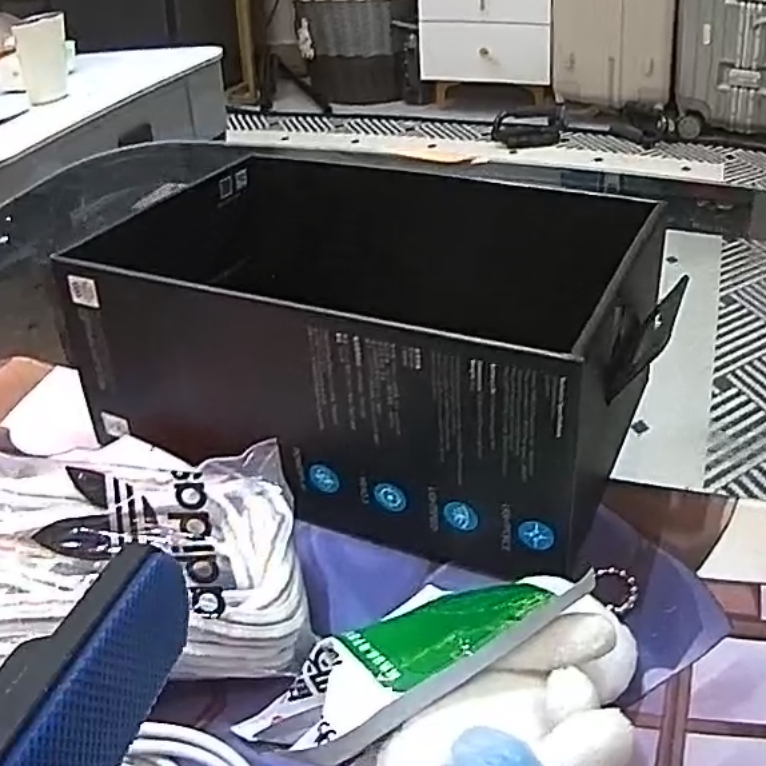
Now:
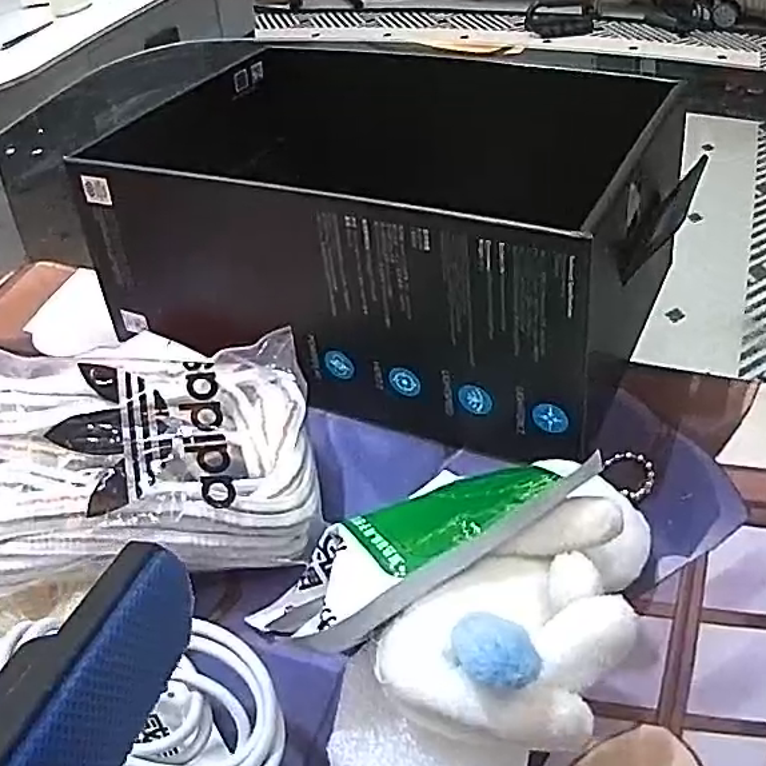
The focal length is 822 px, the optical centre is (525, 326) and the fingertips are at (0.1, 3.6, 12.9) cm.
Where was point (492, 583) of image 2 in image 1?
[489, 698]
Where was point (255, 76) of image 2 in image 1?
[238, 184]
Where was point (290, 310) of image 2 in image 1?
[275, 422]
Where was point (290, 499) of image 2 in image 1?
[279, 611]
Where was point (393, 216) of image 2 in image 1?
[384, 334]
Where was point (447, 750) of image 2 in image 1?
out of view
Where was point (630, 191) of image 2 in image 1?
[615, 313]
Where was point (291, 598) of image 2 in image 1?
[279, 709]
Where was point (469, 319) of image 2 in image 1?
[458, 438]
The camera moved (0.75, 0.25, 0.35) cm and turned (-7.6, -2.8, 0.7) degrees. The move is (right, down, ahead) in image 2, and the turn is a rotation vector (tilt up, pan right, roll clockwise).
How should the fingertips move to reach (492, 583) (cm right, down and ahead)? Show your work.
In image 1: (489, 698)
Lens distortion: noticeable, but triangulation still works here
Without the rotation = (489, 698) rotated by (7.6, 2.8, -0.7) degrees = (534, 573)
Shift in x = 534 − 492 = 42 px
Pixels from centre = 534 − 525 = 9 px
Depth = (focal length × move right − pixels from centre × move ahead) ÷ shift = (822 × 0.75 − 9 × 0.35) ÷ 42 = (616.5 − 3.15) ÷ 42 = 613.35 ÷ 42 = 14.6 cm
Right of the camera = (x − centre x) × depth ÷ focal length = (492 − 525) × 14.6 ÷ 822 = -0.6 cm
Down from the camera = (y − centre y) × depth ÷ focal length = (583 − 326) × 14.6 ÷ 822 = 4.6 cm
Offset = (right, down, depth) − fingertips = (-0.6, 4.6, 14.6) − (0.1, 3.6, 12.9) = (-0.7, 1.0, 1.7) cm
Would the fingertips close on that exact spot? maybe
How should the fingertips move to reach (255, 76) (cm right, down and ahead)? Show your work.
In image 1: (238, 184)
Lens distortion: too large to triangulate
Depth by eye ≈ 31.6 cm
Right of the camera ≈ -11.2 cm
Down from the camera ≈ -10.4 cm
Offset = (right, down, depth) − fingertips = (-11.2, -10.4, 31.6) − (0.1, 3.6, 12.9) = (-11.3, -14.0, 18.7) cm
Would the fingertips close on that exact spot? no
